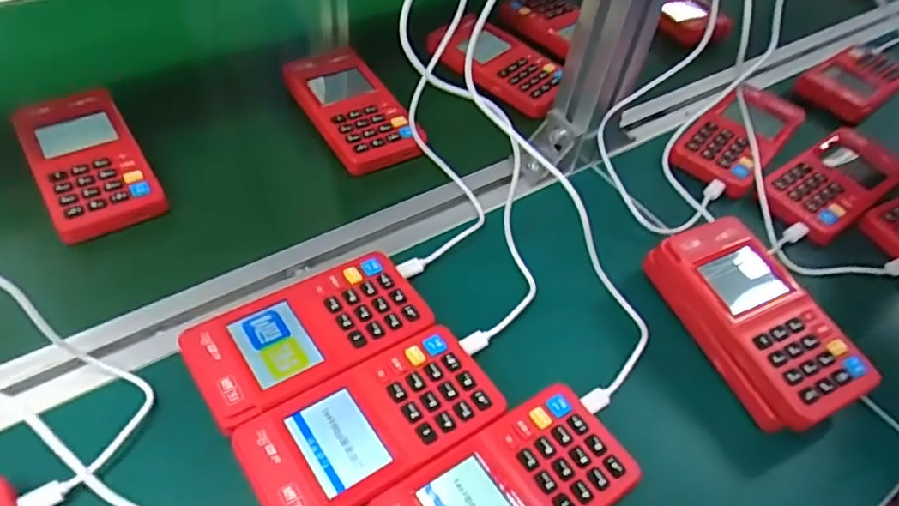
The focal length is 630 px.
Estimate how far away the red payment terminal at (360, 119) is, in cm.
51.4
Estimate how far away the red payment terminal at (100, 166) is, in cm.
45.1
